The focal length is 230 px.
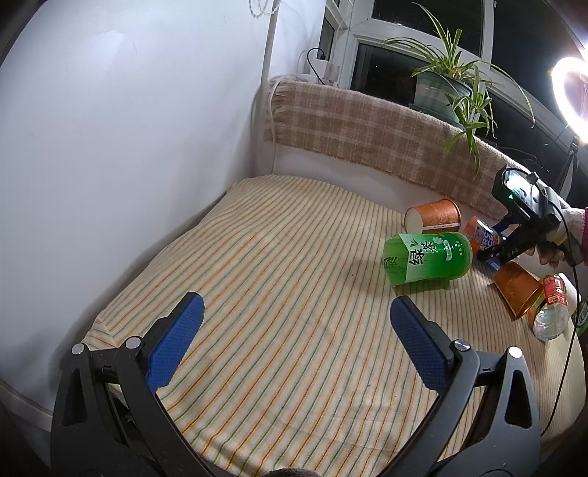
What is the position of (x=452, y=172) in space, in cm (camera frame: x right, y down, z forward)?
(29.0, -11.6, 32.8)

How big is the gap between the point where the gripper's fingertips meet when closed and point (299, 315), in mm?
80

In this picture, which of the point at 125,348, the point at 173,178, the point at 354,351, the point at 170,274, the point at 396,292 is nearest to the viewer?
the point at 125,348

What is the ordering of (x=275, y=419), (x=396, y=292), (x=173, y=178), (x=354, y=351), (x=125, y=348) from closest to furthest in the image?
1. (x=125, y=348)
2. (x=275, y=419)
3. (x=354, y=351)
4. (x=396, y=292)
5. (x=173, y=178)

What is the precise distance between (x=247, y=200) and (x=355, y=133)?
0.733 ft

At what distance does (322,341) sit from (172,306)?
5.53 inches

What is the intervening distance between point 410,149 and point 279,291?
32.6 centimetres

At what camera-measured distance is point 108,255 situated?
20.5cm

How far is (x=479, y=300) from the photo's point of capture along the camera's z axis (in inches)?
9.28

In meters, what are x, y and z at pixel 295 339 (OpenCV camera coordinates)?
(0.001, 0.090, 0.179)

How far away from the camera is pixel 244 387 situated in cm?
13.8

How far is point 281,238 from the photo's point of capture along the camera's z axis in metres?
0.283

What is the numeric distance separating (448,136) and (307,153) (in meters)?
0.274

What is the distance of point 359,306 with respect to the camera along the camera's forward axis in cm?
21.5

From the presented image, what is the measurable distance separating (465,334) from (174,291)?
0.326 meters

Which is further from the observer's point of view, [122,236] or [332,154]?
[332,154]

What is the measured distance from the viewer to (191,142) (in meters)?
0.282

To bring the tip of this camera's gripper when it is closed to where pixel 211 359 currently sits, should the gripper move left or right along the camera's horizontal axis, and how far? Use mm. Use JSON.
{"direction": "left", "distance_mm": 66}

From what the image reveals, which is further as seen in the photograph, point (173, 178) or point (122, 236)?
point (173, 178)

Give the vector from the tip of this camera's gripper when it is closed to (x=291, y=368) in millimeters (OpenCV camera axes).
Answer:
(-2, 71, 27)

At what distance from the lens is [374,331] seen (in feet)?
0.632

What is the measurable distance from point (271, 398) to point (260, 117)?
0.452m

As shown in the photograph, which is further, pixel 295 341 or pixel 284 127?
pixel 284 127

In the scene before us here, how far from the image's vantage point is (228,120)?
0.339m

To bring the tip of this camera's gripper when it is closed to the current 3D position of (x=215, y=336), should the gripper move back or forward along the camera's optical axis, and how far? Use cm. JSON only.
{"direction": "forward", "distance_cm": 3.8}

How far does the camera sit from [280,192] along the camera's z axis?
38.6 centimetres

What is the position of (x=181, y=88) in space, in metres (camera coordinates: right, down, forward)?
(-0.144, -0.188, 0.218)
